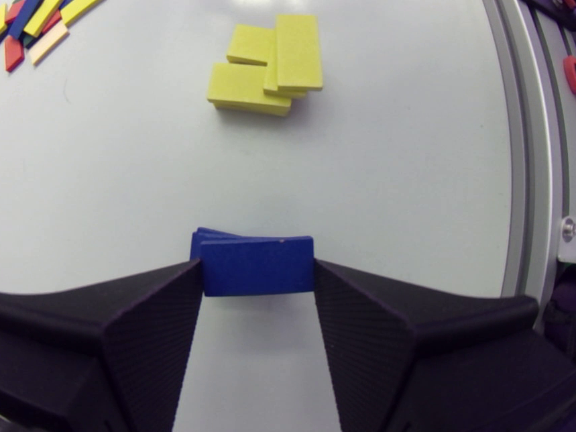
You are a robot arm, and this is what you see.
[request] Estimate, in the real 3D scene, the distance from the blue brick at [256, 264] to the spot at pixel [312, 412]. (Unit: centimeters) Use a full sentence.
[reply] distance from the blue brick at [256, 264] to the spot at pixel [312, 412] is roughly 10.9 cm
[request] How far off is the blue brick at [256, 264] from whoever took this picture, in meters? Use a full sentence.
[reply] From the lens, the blue brick at [256, 264] is about 0.142 m away.
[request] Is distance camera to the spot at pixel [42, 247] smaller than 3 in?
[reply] no
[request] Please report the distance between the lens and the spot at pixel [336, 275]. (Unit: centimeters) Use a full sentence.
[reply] The spot at pixel [336, 275] has a depth from the camera of 10.9 cm.
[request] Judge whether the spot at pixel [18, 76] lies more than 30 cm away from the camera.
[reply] no
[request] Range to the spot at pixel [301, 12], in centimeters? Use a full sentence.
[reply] The depth of the spot at pixel [301, 12] is 16.3 cm.
